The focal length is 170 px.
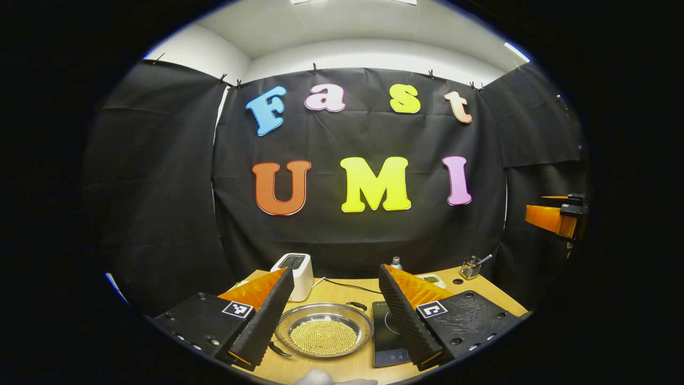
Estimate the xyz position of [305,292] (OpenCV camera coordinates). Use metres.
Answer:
(-0.129, 0.399, 0.515)

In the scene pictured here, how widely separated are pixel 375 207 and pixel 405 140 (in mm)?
381

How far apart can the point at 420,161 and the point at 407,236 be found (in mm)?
395

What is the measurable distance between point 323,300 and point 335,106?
3.072 feet

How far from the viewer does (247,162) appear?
0.733 meters

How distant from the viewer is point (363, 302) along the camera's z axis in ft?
1.651

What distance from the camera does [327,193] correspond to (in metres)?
0.734

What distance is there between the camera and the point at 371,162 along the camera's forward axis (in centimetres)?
73.0

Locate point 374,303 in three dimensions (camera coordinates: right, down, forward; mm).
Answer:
(112, 411, 455)

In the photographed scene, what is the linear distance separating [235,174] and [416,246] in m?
0.966

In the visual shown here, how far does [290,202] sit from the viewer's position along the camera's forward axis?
28.93 inches

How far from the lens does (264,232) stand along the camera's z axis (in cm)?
74.1

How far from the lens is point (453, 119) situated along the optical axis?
0.693 metres

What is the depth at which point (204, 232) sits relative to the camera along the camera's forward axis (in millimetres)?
635

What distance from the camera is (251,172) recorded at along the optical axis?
73.4 cm

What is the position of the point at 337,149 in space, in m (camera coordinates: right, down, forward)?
(-0.017, -0.226, 0.728)

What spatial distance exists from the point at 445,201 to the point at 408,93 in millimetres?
652

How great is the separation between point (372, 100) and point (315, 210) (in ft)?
2.141
